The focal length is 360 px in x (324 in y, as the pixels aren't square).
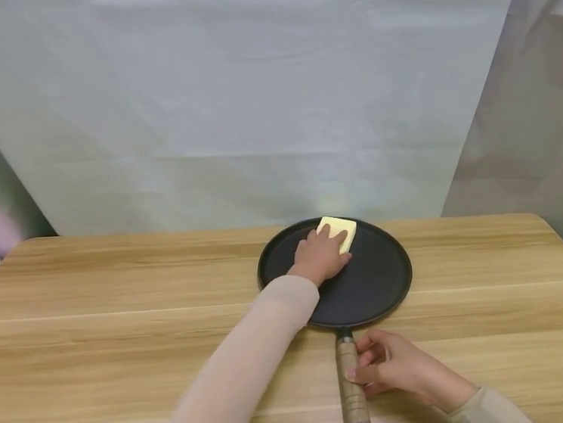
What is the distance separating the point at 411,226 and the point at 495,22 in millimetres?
383

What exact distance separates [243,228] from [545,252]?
0.554 m

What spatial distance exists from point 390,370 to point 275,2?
49.9cm

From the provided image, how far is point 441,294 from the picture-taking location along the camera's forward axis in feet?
1.753

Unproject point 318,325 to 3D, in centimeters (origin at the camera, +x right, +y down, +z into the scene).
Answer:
(5.4, 18.2, 51.2)

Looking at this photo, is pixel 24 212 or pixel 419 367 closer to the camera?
pixel 419 367

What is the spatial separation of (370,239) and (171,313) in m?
0.351

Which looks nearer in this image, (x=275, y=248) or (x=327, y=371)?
(x=327, y=371)

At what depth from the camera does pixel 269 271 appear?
0.592m

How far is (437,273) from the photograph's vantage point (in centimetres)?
56.3

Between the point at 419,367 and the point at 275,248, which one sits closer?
the point at 419,367

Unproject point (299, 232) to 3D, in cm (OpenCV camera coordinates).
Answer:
(3.3, 4.1, 64.0)

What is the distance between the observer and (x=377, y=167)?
2.008 ft

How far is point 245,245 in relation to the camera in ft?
2.095

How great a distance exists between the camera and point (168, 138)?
557 mm

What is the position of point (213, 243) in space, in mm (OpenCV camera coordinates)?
(-117, 63, 643)

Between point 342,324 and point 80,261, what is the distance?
1.471 feet

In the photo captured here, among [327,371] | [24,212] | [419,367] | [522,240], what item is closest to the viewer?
[419,367]

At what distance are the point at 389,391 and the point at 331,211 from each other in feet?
1.140

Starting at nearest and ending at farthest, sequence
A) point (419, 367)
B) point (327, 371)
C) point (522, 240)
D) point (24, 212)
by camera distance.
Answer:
point (419, 367), point (327, 371), point (522, 240), point (24, 212)

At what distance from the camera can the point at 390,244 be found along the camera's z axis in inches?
24.46

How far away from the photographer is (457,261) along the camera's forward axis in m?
0.585

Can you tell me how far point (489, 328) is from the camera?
1.586 feet
